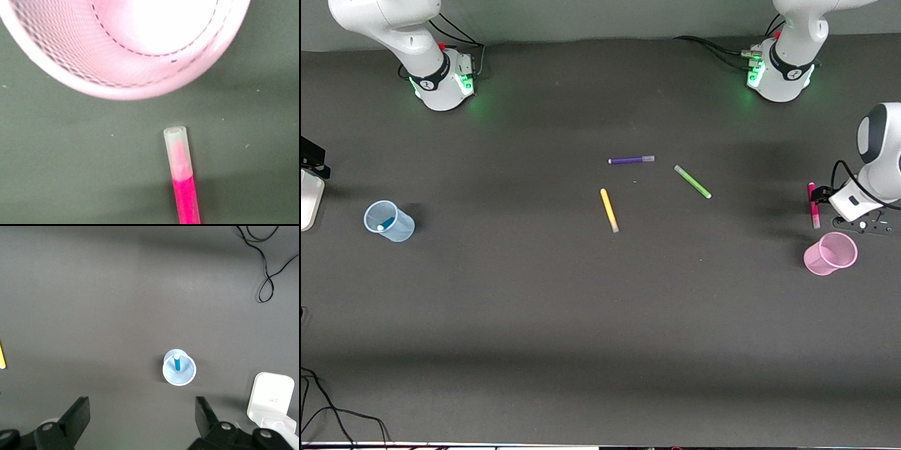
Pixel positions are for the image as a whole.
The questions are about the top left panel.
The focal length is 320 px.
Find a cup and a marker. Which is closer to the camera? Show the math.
Cup: at (40, 28), depth ≈ 12.3 cm
Marker: at (187, 208), depth ≈ 23.5 cm
Compare the depths: 12.3 < 23.5
Answer: cup
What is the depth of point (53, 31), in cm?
13.2
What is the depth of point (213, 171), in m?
0.232
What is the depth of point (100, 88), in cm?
11.7
